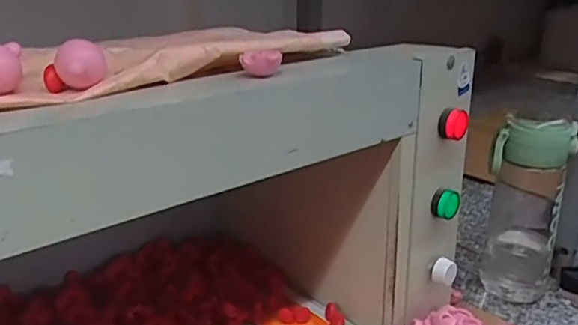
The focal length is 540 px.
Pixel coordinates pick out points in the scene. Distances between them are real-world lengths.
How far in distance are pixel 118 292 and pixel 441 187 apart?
34.1 centimetres

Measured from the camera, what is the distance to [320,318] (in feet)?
1.76

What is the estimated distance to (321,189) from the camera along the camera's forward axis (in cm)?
53.7

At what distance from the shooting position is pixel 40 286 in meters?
0.57

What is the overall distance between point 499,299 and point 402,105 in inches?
11.61

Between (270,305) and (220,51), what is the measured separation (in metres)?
0.29

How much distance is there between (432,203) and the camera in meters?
0.49

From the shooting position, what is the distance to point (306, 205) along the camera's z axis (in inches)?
22.08

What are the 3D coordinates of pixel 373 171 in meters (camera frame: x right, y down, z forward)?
(0.075, 0.008, 0.478)

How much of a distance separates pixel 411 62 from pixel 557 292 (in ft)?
1.18

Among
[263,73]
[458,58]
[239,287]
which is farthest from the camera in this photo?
[239,287]

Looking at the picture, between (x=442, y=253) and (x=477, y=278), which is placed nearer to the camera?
(x=442, y=253)

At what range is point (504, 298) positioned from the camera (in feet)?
1.96

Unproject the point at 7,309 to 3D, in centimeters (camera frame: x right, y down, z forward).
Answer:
(-27.3, 14.3, 52.1)

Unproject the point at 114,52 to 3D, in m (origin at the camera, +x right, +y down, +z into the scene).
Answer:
(-0.122, -0.077, 0.375)

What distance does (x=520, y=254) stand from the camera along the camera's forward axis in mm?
595

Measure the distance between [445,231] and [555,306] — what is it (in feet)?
0.58

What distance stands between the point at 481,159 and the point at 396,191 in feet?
2.31

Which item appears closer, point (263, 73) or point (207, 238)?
point (263, 73)

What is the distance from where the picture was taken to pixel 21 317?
1.695 feet

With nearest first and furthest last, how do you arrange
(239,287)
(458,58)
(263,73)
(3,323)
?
(263,73) < (458,58) < (3,323) < (239,287)

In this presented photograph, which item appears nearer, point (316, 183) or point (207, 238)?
point (316, 183)

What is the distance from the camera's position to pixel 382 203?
1.620ft
